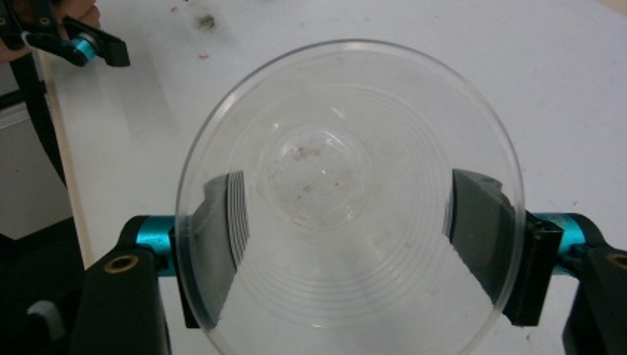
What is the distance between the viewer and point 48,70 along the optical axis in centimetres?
33.8

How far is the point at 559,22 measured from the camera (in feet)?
0.99

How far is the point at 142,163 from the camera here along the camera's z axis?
271 millimetres

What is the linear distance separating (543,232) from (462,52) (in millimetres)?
274

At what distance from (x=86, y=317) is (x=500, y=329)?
0.21m

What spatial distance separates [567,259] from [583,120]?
0.24m

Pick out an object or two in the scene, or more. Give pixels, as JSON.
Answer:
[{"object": "clear plastic cup", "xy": [318, 167]}]

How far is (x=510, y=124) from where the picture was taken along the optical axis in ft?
0.83

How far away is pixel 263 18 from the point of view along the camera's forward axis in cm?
34.7

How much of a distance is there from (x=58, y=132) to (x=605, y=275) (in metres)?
0.38

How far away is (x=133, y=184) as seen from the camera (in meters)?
0.26

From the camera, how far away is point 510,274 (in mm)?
76

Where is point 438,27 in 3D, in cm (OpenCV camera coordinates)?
(12.3, -14.7, 31.4)

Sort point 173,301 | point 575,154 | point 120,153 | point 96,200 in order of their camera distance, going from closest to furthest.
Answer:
point 173,301 → point 575,154 → point 96,200 → point 120,153

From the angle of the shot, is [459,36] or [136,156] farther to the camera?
[459,36]

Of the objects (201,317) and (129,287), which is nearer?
(129,287)

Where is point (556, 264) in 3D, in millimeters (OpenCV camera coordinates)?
(54, 19, 71)

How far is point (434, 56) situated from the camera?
29.7cm
